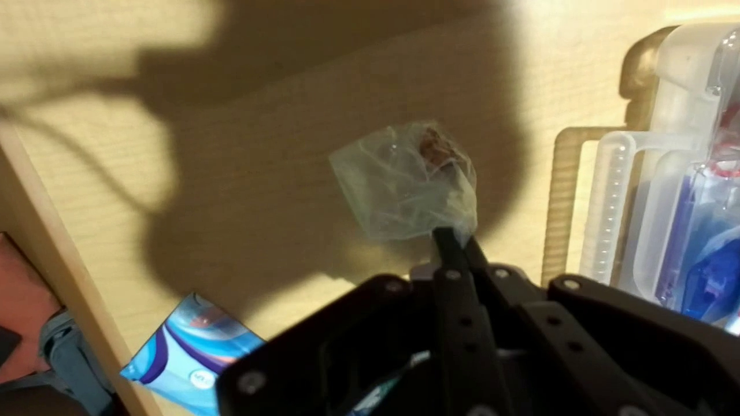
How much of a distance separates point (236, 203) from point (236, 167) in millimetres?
29

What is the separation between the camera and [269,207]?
314 mm

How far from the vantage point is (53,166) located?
299 millimetres

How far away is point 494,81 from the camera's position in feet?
0.907

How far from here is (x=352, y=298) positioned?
0.115 m

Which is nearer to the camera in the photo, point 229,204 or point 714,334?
point 714,334

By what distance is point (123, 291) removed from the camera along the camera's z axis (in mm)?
345

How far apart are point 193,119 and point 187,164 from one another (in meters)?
0.034

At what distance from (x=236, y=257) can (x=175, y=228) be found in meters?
0.050

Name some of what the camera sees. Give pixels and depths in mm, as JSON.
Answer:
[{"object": "blue packet", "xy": [196, 353], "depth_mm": 361}]

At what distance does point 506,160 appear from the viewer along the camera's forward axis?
300 millimetres

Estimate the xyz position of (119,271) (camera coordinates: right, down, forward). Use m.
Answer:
(-0.202, 0.050, 0.338)

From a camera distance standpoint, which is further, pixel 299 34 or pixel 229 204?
pixel 229 204

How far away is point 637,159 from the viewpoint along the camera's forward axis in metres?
0.278

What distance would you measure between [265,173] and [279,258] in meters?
0.071

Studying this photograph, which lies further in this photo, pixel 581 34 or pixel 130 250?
pixel 130 250

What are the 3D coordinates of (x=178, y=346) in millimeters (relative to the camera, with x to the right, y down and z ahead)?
(-165, 116, 359)

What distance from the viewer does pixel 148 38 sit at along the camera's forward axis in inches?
10.33
